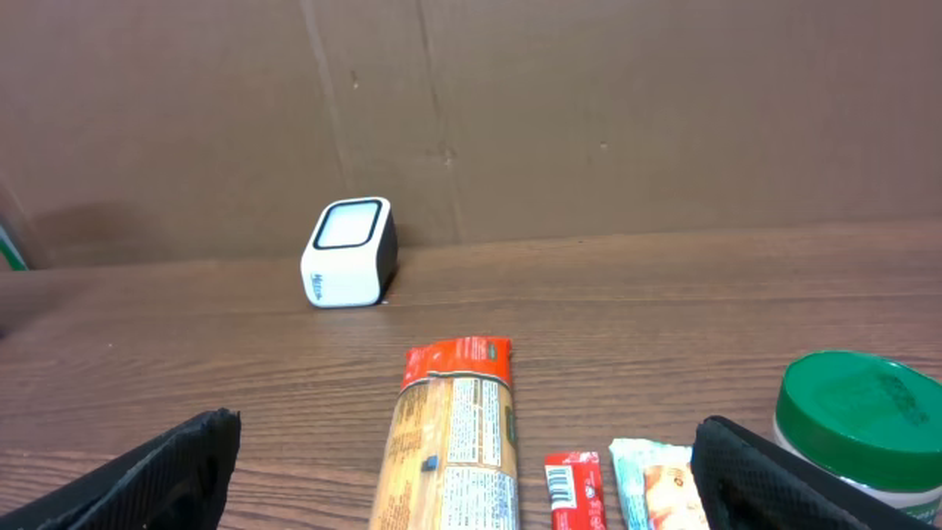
Measured from the fingertips in the gripper frame, the thin red stick pack at (574, 471) lies 6.5 cm right, 16.3 cm down and 13.8 cm forward.
To point right at the long orange-ended packet at (446, 488), I need to shift 1.2 cm left and 15.1 cm down.
Distance from the claw tips to the green-lidded jar at (858, 411) is estimated at 21.1 cm.
